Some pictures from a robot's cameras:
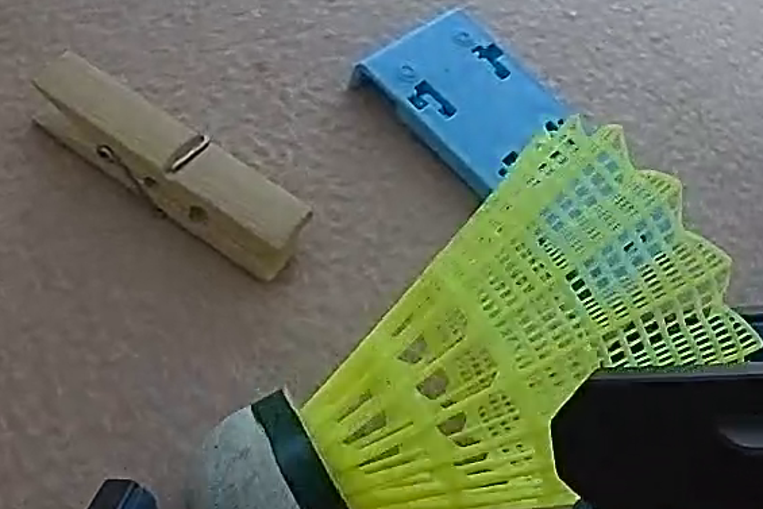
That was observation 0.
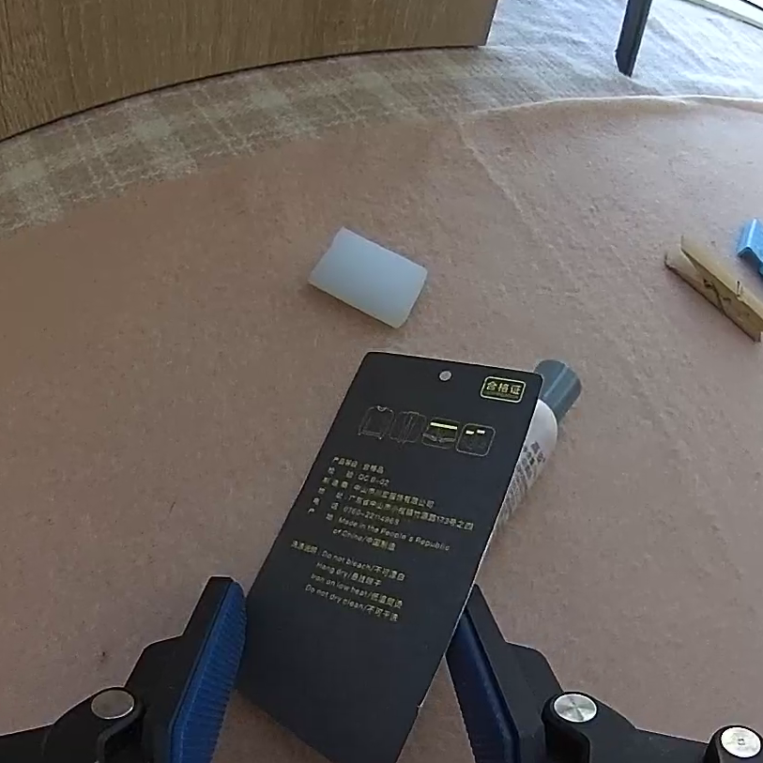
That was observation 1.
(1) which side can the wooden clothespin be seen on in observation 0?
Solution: left
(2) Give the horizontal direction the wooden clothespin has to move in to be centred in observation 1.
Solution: left
